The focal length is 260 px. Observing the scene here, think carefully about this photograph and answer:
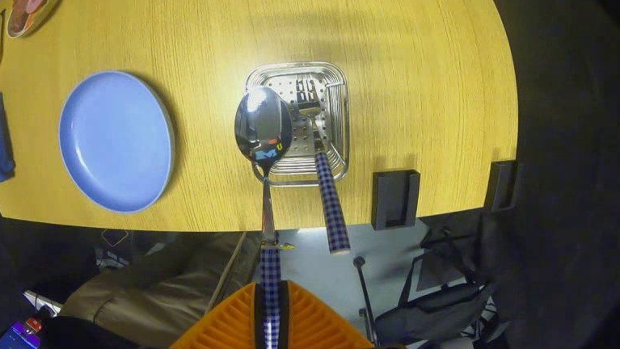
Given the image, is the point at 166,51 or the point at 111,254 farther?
the point at 111,254

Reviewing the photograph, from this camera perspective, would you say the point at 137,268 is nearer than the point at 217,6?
No

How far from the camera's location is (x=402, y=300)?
0.887 metres

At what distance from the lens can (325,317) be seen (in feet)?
0.319

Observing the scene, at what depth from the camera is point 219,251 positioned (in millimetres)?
538

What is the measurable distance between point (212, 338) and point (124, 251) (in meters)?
1.076

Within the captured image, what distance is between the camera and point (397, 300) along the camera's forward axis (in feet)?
4.368

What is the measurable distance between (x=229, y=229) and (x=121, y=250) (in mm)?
860

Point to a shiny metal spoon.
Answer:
(263,127)

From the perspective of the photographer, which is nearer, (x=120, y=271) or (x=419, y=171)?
(x=419, y=171)

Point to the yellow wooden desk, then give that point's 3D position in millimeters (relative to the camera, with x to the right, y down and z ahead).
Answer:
(397, 10), at (114, -226, 248)

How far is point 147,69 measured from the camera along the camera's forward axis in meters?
0.263

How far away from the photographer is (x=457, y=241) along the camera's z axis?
3.756 ft

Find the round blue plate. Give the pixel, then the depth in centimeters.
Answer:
(116, 140), 28.5 centimeters

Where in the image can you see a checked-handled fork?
(326, 175)

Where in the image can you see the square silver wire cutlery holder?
[337, 82]

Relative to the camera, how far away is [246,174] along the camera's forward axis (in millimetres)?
310

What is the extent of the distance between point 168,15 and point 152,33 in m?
0.034

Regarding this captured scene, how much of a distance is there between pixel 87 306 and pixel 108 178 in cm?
26.1

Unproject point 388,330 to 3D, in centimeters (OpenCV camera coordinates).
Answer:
(29.6, 61.0, 74.3)

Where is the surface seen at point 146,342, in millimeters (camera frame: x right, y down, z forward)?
(-214, 269, 239)

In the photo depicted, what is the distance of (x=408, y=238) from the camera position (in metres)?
1.211
